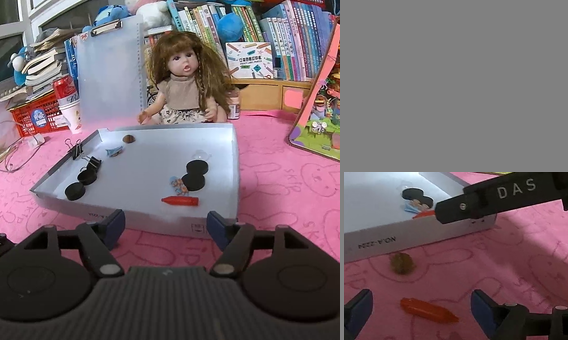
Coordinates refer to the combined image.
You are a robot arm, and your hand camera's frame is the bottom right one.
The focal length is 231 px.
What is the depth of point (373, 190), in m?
0.36
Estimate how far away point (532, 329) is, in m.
0.08
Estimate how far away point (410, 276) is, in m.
0.21
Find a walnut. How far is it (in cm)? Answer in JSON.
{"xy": [402, 263], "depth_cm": 20.5}
